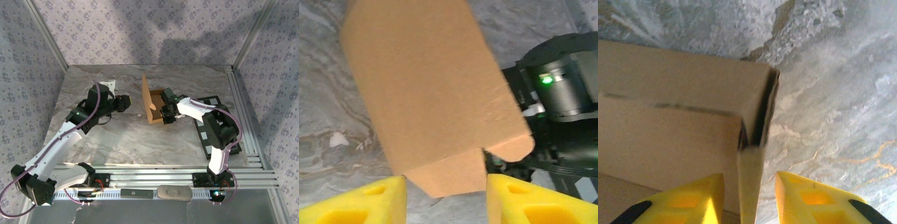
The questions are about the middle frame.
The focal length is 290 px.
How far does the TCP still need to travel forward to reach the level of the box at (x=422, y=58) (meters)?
0.164 meters.
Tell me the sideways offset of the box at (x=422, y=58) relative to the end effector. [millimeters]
Left by 19 millimeters.
